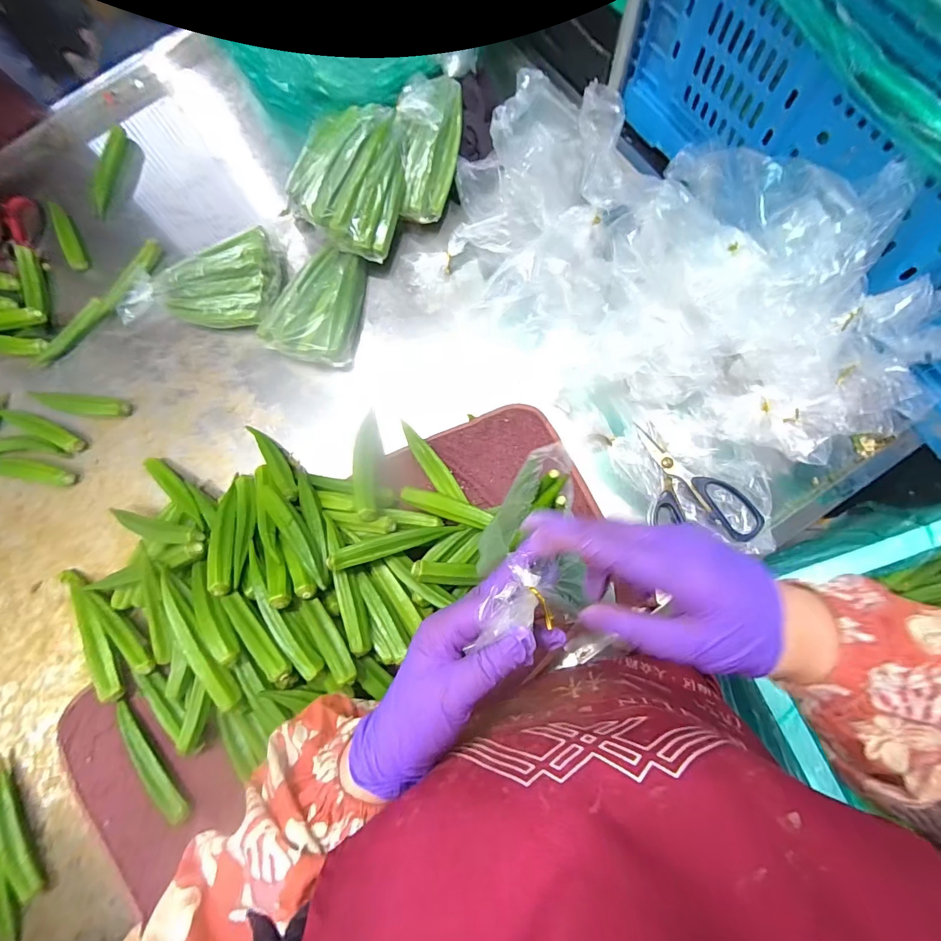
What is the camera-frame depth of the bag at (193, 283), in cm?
55.7
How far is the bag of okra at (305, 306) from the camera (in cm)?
53.9
